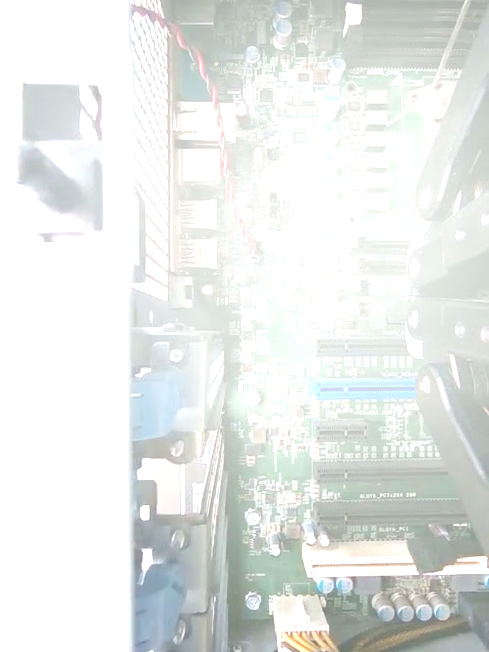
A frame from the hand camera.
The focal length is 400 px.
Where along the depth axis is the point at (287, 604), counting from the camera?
Depth: 19.0 centimeters.
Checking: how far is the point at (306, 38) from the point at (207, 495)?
The distance is about 21.5 centimeters.
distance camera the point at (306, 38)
The point at (306, 38) sits about 19.9 centimeters away.
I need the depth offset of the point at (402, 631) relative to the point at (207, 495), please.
Roughly 8.5 centimeters farther from the camera.
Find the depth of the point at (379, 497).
Maybe 19.9 centimeters.
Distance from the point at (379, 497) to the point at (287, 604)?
Roughly 6.7 centimeters.
